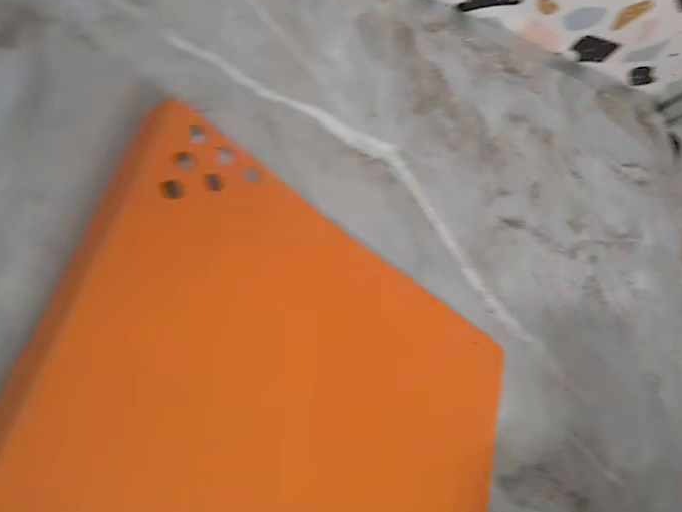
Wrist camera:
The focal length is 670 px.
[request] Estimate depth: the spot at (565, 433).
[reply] 42.7 cm
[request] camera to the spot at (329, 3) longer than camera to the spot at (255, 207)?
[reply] yes
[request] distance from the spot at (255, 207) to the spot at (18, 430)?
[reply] 13.1 cm
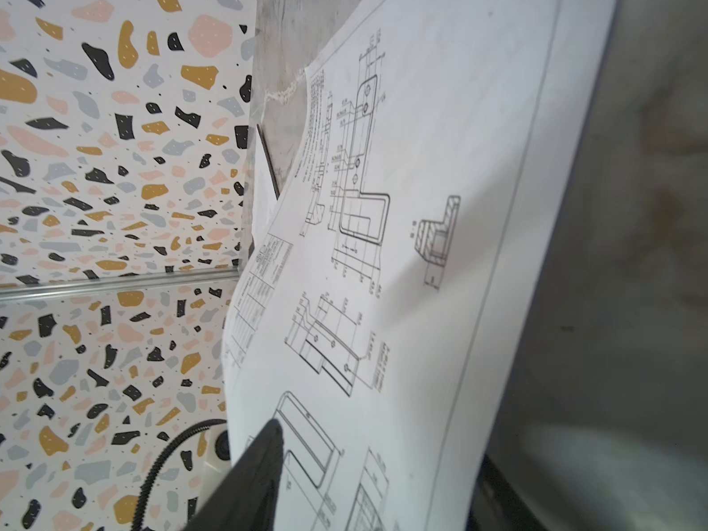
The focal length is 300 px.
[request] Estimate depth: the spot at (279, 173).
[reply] 34.5 cm
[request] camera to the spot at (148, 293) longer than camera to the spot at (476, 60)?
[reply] yes
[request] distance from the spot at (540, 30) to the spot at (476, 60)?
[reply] 1.8 cm
